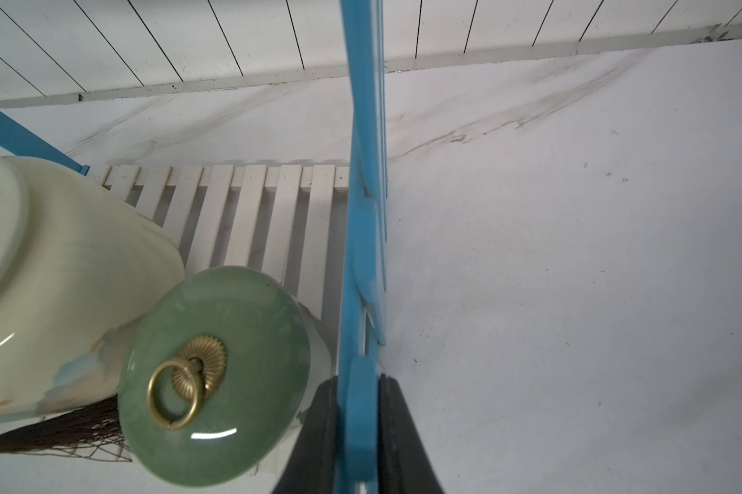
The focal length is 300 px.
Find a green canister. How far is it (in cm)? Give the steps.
Pixel: (242, 329)
Opposite edges: (144, 317), (283, 436)
Apparent span = √((283 - 144)² + (436 - 317)²) = 183 px
Real span ≈ 7.4 cm
Depth = focal length × real span / apparent span = 300 × 7.4 / 183 = 12.1 cm
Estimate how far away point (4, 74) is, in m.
0.38
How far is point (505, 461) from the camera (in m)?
0.18
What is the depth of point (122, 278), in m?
0.16
